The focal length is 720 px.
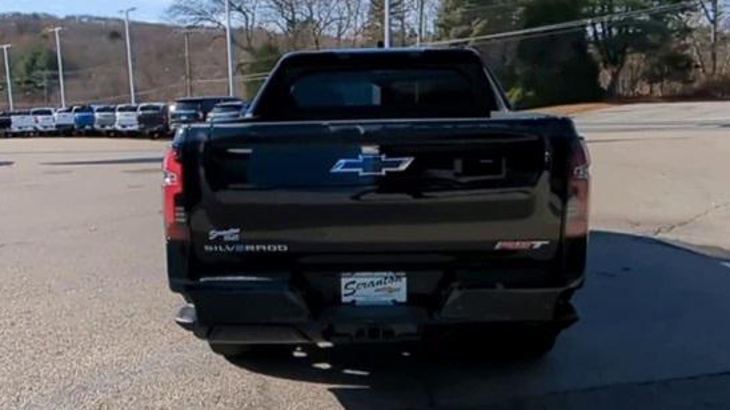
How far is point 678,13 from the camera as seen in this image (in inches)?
2252

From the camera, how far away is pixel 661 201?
444 inches

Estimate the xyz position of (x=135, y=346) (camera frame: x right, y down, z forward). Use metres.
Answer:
(-1.57, 0.97, 4.92)

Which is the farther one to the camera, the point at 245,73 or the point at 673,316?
the point at 245,73

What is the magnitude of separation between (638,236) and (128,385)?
6.39 m

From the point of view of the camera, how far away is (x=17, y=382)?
433 centimetres

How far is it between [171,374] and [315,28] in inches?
2923

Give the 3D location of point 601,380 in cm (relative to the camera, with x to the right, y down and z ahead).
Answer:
(140, 104, 422)

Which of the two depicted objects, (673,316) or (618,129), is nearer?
(673,316)

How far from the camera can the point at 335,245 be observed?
3345 mm

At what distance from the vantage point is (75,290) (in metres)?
6.42

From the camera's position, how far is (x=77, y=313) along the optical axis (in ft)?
18.8

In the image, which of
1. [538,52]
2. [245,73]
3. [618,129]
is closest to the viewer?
[618,129]

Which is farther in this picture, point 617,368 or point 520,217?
point 617,368

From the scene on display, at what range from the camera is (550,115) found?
11.4ft

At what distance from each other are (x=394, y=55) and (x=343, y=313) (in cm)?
248

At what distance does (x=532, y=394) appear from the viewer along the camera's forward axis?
13.3ft

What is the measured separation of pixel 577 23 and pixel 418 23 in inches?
640

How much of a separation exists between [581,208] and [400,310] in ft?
3.20

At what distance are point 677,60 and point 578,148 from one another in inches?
2369

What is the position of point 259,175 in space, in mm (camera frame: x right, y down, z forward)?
(-484, -137, 3290)

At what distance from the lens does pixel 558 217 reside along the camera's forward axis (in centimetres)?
331

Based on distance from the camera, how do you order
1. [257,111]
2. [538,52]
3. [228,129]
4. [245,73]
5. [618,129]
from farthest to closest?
[245,73] > [538,52] > [618,129] > [257,111] > [228,129]
